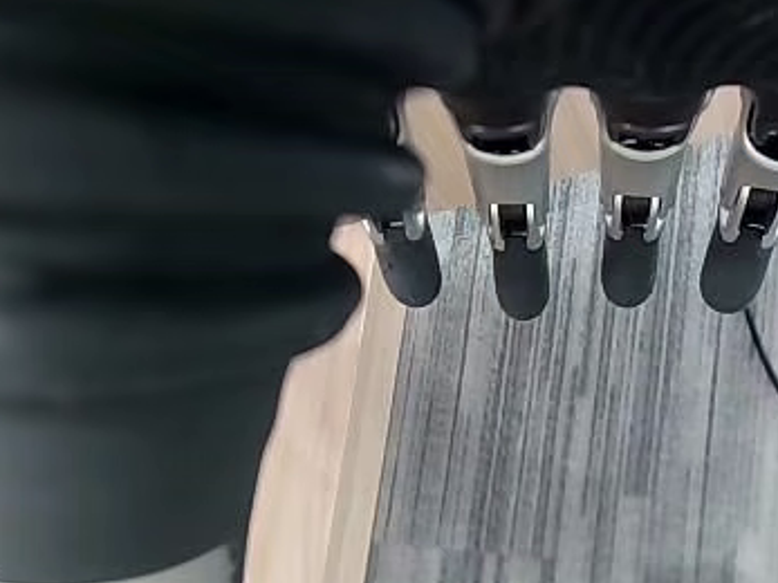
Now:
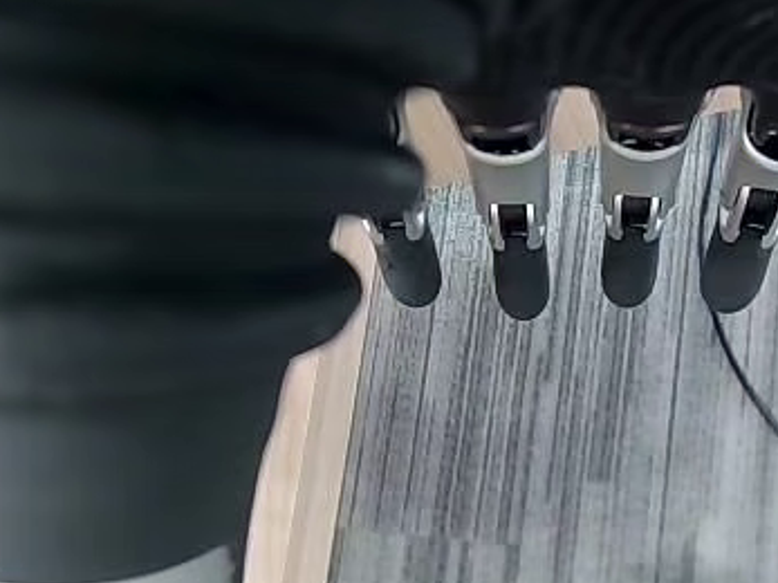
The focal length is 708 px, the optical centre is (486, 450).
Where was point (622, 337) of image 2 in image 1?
[657, 350]
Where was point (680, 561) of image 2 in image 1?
[719, 577]
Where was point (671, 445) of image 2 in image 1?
[709, 459]
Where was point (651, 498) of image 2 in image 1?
[689, 513]
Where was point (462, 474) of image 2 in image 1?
[497, 488]
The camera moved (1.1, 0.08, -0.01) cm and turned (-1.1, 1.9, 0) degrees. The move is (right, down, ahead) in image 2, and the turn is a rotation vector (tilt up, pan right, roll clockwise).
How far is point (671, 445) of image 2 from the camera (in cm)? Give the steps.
Match in image 1: (709, 459)
Lens distortion: small
Without the rotation = (709, 459) rotated by (1.1, -1.9, 0) degrees = (683, 445)
Shift in x = 683 - 671 = 12 px
Pixels from centre = 683 - 486 = 197 px
Depth = (focal length * move right - pixels from centre * move ahead) / shift = (708 * 1.1 - 197 * (-0.01)) / 12 = (778.8 - (-1.97)) / 12 = 780.77 / 12 = 65.1 cm
